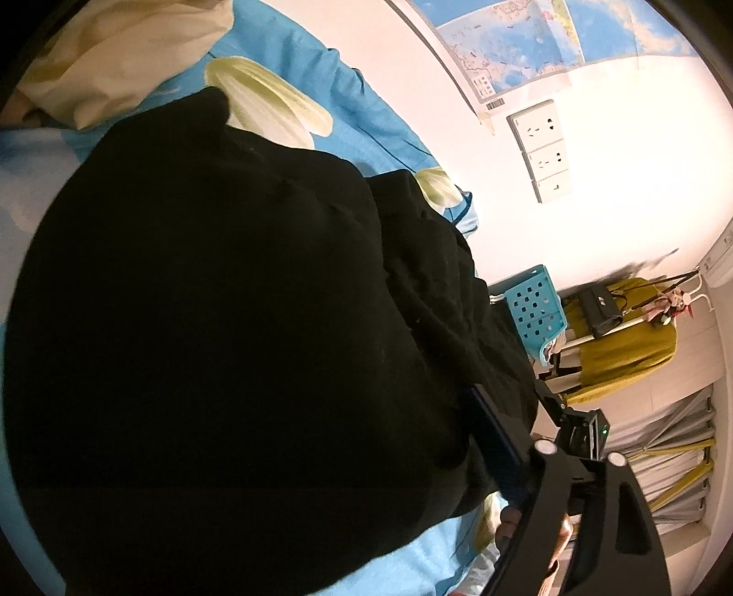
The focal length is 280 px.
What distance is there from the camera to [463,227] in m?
0.509

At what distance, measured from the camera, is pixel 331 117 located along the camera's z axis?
221 millimetres

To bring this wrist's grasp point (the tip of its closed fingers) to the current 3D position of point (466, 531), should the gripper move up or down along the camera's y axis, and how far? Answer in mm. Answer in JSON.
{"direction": "down", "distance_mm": 192}

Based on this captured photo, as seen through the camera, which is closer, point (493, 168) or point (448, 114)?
point (448, 114)

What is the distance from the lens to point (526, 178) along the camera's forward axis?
410mm

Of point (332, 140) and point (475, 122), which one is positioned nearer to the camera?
point (332, 140)

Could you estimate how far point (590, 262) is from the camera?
2.456ft

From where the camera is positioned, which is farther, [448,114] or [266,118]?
[448,114]

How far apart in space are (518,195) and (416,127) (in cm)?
27.6

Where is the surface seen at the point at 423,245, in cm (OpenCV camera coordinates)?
(4.0, -5.0, 18.9)

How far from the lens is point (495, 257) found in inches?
27.45

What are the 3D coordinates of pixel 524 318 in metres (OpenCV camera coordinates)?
(0.486, 0.003, 0.766)

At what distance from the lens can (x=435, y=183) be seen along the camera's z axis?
0.411 meters

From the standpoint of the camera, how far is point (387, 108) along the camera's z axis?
11.21 inches

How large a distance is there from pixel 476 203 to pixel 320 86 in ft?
1.203

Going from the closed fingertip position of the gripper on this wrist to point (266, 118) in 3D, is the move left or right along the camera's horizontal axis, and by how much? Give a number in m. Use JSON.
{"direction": "left", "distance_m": 0.077}

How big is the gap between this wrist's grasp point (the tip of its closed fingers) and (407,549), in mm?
140

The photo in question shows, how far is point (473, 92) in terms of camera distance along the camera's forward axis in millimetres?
257

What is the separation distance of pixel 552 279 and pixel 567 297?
0.269m

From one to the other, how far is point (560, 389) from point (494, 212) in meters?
0.808

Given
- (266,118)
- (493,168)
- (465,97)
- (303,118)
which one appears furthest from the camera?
(493,168)

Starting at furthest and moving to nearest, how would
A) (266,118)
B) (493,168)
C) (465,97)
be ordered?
(493,168) → (465,97) → (266,118)

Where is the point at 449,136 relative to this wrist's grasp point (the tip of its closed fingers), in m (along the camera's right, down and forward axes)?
(0.121, -0.297, 0.203)

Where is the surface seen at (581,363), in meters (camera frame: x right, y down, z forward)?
(0.844, 0.178, 0.856)

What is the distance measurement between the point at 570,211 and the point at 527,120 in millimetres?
320

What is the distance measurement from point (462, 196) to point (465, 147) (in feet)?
0.378

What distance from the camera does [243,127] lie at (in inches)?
5.89
